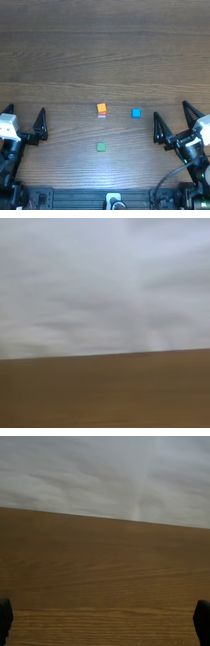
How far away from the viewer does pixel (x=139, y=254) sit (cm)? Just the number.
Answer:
56.5
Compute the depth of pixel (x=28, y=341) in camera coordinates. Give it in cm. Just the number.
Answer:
73.5
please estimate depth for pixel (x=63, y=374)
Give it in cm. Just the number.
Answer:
62.7
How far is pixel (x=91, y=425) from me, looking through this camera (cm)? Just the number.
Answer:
44.2
